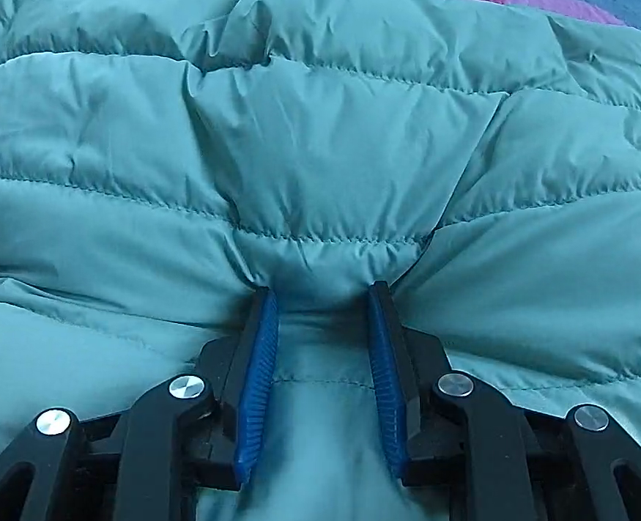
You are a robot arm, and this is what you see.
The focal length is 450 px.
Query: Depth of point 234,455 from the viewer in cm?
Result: Roughly 7.3 centimeters
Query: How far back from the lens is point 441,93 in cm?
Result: Roughly 12.4 centimeters
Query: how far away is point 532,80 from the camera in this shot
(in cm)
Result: Roughly 12.9 centimeters
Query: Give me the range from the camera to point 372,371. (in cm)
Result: Roughly 10.4 centimeters
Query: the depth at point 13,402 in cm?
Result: Roughly 8.8 centimeters
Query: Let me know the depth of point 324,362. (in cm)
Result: Roughly 11.8 centimeters
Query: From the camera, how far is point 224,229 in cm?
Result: Roughly 11.7 centimeters
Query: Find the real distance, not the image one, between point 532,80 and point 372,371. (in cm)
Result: Roughly 10.6 centimeters
